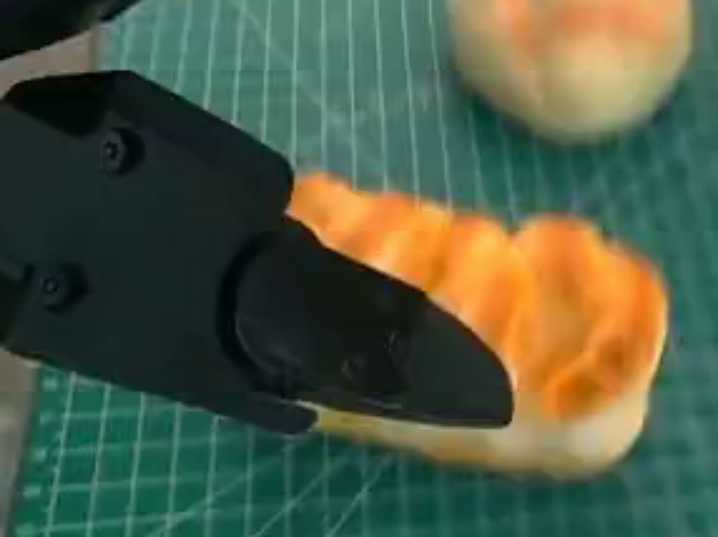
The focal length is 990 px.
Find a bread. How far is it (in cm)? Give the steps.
Pixel: (571, 18)
Edges: (452, 54), (688, 17)
Apparent size = sqrt((688 - 452)^2 + (54 - 17)^2) = 239 px
Physical size: about 7.4 cm
Distance = focal length * physical size / apparent size = 990 * 7.4 / 239 = 30.7 cm
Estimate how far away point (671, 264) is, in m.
0.295
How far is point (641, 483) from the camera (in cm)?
25.1
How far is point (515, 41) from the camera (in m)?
0.299
